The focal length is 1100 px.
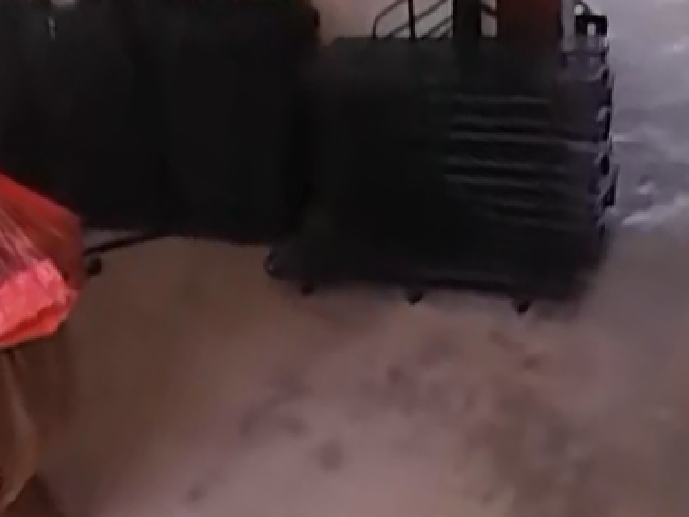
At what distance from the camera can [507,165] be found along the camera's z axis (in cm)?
217.2

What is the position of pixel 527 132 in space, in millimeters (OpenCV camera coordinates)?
(349, -240, 2085)

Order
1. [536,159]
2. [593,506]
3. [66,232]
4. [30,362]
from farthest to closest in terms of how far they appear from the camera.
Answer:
[536,159], [593,506], [30,362], [66,232]

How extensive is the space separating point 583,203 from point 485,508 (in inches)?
42.22

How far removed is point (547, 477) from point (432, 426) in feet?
0.685

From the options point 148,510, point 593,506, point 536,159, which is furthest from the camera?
point 536,159

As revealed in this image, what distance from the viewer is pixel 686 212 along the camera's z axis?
2.483 meters

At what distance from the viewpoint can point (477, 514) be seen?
1.565 metres

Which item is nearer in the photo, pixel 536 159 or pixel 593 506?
pixel 593 506

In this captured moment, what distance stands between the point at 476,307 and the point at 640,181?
88.7 cm

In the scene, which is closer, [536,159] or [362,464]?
[362,464]

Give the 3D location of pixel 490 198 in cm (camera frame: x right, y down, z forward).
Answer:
(29.8, -12.3, 223.2)

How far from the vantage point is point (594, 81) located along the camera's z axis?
2.152m

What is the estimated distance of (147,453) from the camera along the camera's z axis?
203.2 cm

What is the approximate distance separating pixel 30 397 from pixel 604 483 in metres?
0.860

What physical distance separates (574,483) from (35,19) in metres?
1.844

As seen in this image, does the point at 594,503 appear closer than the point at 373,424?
Yes

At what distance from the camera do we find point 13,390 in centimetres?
143.3

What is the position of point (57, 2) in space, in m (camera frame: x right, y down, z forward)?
(-0.717, -0.640, 2.802)

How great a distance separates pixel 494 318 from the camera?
2067 millimetres

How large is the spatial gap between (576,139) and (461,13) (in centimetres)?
54.9

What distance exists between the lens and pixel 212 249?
2.460 metres

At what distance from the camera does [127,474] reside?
1.990 meters
